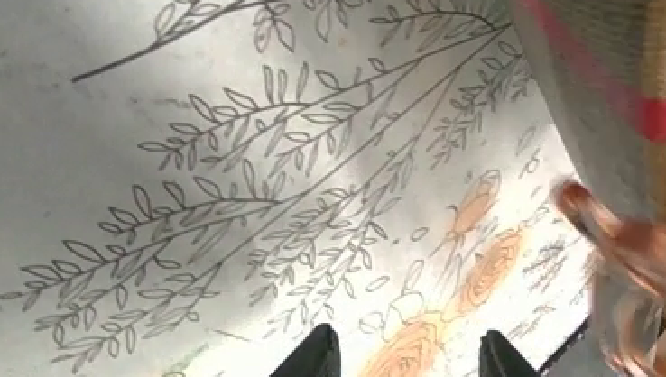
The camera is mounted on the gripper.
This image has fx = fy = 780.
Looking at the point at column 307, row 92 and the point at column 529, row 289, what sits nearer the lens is the point at column 307, row 92.
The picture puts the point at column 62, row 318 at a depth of 12 cm.
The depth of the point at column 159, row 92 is 11 cm.
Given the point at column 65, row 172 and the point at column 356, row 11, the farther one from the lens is the point at column 356, row 11.
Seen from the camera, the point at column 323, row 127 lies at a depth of 14 cm.
